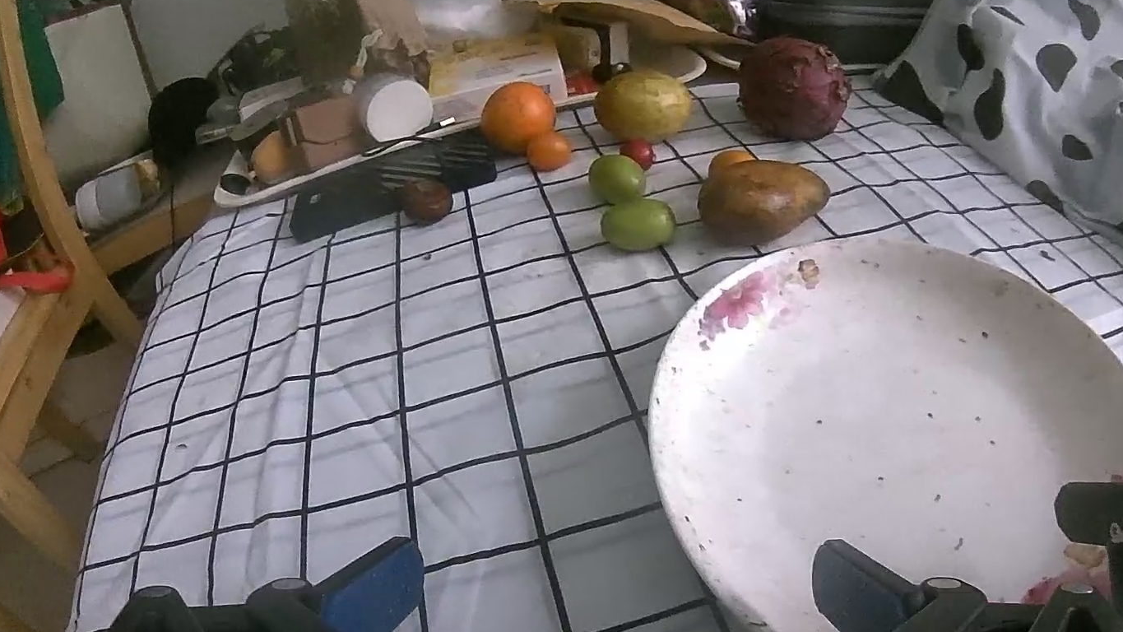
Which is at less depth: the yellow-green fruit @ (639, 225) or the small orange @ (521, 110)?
The yellow-green fruit.
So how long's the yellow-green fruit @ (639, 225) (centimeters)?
~3.7 cm.
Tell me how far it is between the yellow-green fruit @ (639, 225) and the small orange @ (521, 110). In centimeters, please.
~14.3 cm.
